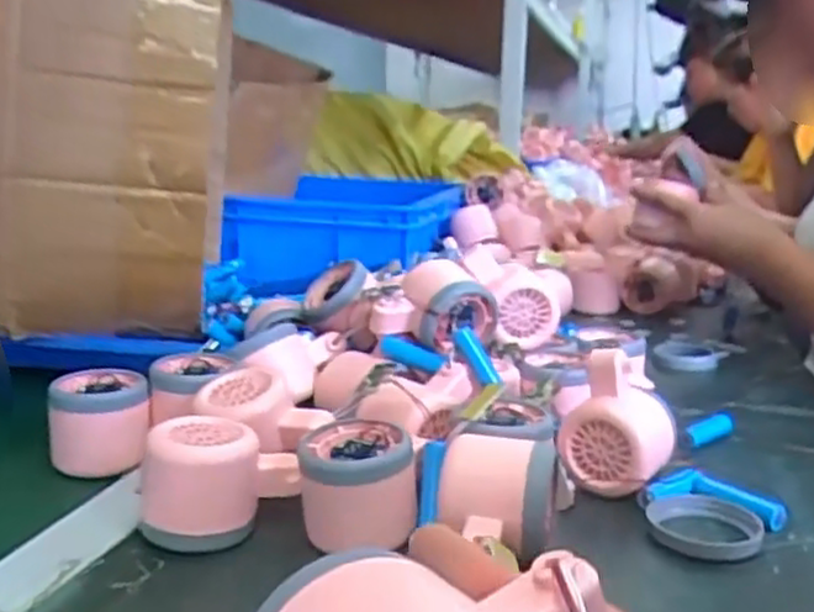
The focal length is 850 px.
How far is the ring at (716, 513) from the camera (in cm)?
46.1
